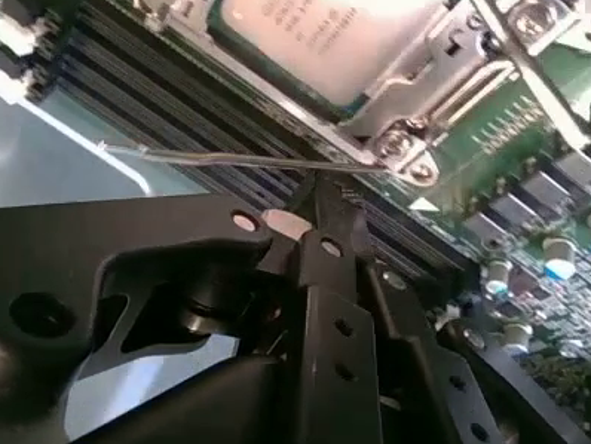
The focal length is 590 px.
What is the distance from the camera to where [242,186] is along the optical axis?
186mm

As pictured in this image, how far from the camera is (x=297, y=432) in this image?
68mm

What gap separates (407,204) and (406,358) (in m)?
0.081

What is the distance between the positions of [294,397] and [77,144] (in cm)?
13.9

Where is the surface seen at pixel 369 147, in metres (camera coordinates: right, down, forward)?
(0.020, -0.020, 0.155)

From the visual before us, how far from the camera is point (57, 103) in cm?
18.2

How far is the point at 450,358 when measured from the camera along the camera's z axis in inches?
3.84

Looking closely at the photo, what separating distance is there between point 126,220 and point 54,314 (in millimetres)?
25

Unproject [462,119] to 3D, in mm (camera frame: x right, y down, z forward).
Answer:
(41, -25, 142)

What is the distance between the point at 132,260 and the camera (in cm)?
8.9

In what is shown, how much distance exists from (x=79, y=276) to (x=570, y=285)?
0.476ft

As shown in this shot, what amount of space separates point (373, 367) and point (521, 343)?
0.121 m

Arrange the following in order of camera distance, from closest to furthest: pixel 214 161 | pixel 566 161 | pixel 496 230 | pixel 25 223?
pixel 25 223 < pixel 566 161 < pixel 496 230 < pixel 214 161

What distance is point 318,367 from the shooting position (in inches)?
3.11

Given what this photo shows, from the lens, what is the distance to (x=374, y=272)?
0.393 feet

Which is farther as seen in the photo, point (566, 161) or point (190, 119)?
point (190, 119)

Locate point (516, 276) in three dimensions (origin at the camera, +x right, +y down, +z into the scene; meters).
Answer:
(0.066, 0.016, 0.174)

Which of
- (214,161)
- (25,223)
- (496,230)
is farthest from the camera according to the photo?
(214,161)

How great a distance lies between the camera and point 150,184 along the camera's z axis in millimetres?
191

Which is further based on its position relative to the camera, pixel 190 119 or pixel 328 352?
pixel 190 119

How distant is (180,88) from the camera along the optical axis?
0.165 meters

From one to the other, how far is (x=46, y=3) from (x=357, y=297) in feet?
0.344

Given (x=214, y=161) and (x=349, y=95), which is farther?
(x=214, y=161)
